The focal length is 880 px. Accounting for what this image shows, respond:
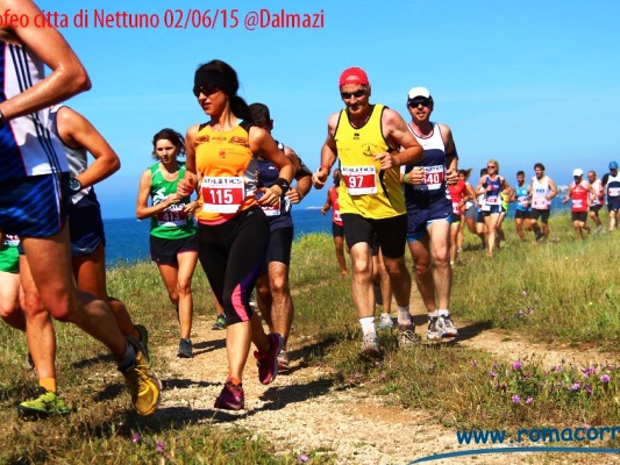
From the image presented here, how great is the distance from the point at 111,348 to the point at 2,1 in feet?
6.49

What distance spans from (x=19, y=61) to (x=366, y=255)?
151 inches

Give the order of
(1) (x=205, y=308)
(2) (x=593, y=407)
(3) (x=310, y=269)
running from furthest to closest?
(3) (x=310, y=269) → (1) (x=205, y=308) → (2) (x=593, y=407)

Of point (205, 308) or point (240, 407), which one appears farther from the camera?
point (205, 308)

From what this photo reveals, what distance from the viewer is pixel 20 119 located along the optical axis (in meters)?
4.09

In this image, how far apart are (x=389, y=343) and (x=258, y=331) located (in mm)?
2025

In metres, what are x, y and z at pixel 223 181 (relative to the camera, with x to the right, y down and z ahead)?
(-0.58, -0.34, 5.91)

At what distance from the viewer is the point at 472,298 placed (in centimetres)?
1058

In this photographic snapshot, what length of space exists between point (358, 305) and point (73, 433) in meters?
2.93

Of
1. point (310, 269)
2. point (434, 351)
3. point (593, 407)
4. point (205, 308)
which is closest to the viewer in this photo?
point (593, 407)

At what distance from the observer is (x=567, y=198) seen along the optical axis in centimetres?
2409

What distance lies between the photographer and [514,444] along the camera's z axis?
4582 millimetres

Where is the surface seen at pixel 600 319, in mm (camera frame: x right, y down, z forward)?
(2632, 784, 7932)

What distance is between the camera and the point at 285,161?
6178 mm

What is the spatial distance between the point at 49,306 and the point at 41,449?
30.9 inches

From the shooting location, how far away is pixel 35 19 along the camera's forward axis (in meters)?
3.91

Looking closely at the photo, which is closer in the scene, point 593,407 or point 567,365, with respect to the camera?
point 593,407

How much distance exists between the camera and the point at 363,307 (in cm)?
724

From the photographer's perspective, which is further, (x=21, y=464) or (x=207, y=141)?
(x=207, y=141)

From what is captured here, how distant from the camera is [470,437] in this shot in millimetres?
4760

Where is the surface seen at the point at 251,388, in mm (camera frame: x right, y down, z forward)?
(-441, 1187, 6681)

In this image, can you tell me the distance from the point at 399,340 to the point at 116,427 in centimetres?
309

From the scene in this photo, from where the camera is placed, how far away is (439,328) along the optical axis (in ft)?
27.6
